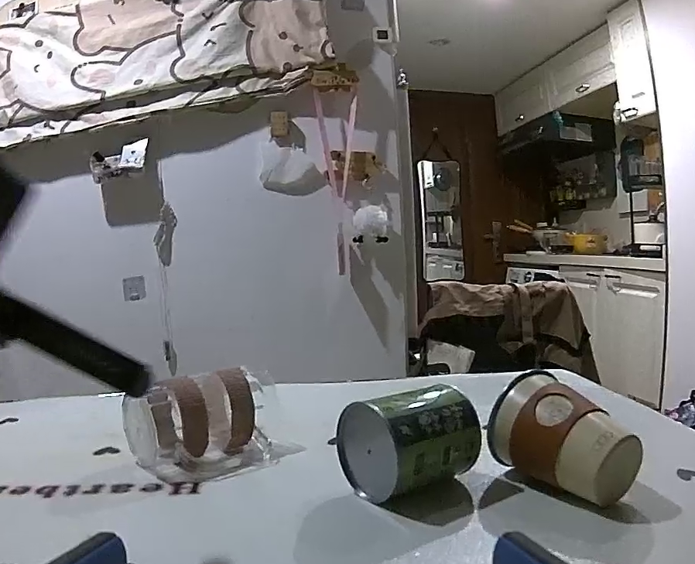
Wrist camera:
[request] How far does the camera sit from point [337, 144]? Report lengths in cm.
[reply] 134.0 centimetres from the camera.
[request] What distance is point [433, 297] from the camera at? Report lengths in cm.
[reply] I'd estimate 137.7 centimetres.
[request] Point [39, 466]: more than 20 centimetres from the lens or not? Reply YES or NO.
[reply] YES
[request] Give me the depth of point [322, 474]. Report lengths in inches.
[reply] Somewhere near 17.4 inches.
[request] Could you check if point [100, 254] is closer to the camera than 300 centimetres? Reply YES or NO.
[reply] YES
